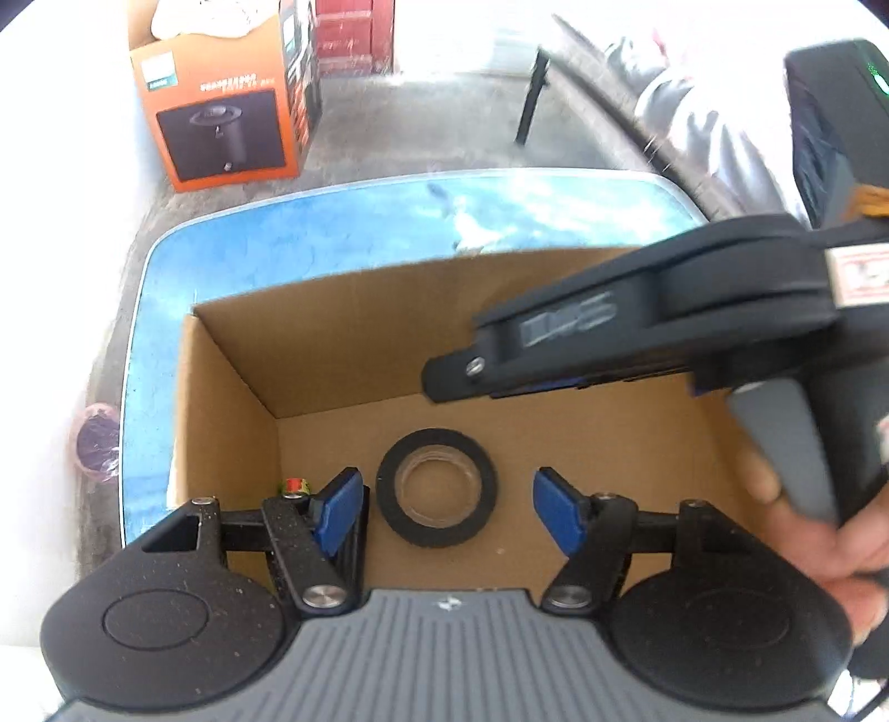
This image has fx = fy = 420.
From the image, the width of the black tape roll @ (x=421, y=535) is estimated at 7 cm.
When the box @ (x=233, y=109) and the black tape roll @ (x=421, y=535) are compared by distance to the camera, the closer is the black tape roll.
